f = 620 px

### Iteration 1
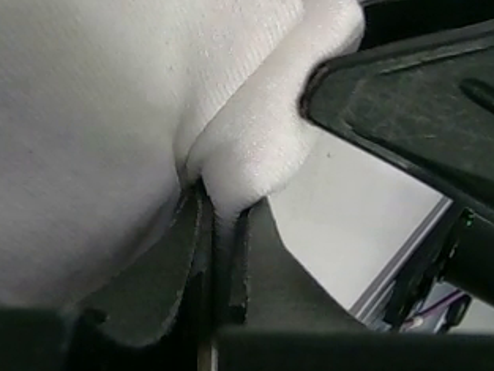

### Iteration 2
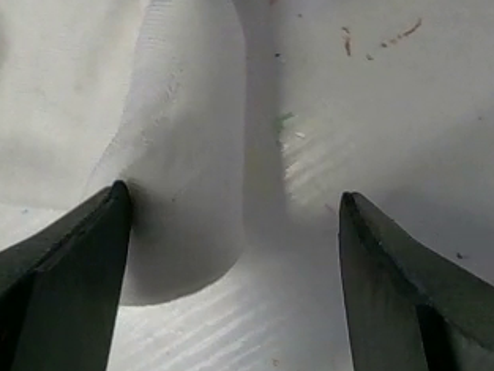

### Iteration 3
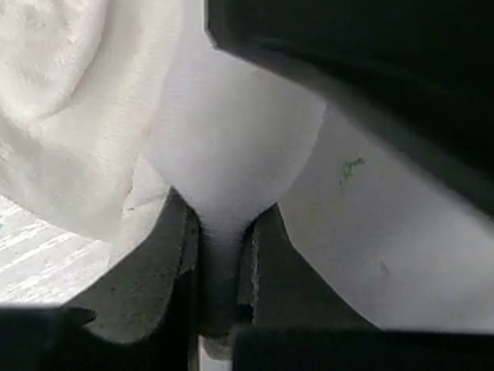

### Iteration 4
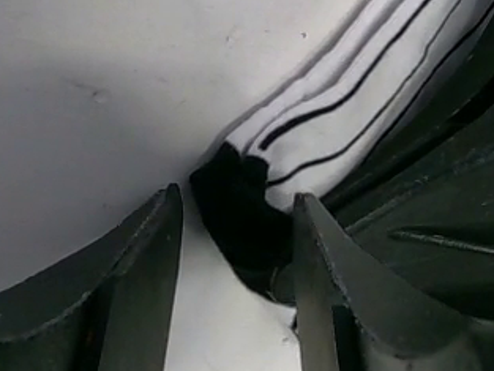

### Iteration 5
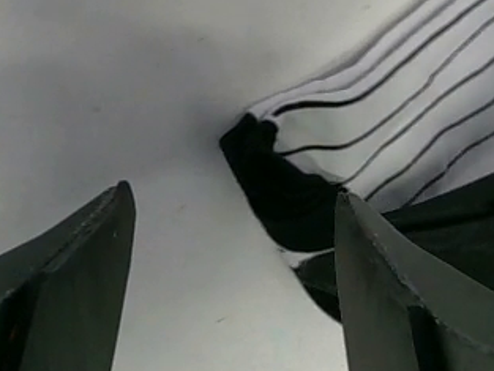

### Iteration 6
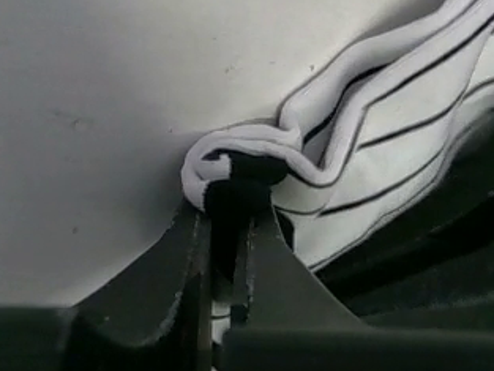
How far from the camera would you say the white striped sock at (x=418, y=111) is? about 7in
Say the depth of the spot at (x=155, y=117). about 5in
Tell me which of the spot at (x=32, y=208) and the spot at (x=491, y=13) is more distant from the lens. the spot at (x=491, y=13)
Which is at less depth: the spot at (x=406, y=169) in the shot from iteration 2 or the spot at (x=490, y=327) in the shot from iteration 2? the spot at (x=490, y=327) in the shot from iteration 2
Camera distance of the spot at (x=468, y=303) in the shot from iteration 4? about 7in
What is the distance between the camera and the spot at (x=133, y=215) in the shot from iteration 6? about 6in
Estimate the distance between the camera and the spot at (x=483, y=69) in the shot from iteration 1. about 5in
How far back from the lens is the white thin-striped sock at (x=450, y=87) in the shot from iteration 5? about 9in
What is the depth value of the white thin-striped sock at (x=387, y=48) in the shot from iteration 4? about 7in
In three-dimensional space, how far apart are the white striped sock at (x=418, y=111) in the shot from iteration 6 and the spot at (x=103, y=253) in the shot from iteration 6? about 4in
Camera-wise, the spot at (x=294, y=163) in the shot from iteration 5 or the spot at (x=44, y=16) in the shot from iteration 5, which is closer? the spot at (x=44, y=16) in the shot from iteration 5
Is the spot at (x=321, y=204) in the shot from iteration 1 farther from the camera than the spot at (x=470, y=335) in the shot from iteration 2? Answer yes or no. yes
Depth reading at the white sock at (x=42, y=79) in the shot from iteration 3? about 6in
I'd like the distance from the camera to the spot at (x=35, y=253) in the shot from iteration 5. about 4in
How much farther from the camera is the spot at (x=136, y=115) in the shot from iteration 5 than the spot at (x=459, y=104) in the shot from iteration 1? 2in
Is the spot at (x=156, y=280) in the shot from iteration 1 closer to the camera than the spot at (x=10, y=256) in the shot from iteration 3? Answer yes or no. yes
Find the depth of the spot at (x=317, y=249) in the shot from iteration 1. about 11in
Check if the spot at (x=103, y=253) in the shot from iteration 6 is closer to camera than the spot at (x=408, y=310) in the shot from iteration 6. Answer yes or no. yes
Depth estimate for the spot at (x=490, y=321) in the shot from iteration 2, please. about 3in
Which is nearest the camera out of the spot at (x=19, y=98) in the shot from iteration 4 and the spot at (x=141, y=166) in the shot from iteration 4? the spot at (x=19, y=98) in the shot from iteration 4
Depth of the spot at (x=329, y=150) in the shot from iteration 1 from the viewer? about 9in
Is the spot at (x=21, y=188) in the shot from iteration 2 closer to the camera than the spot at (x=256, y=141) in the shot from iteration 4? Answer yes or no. no
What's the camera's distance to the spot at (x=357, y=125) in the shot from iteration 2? about 7in
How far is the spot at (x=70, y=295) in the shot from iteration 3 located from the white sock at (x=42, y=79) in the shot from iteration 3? about 2in
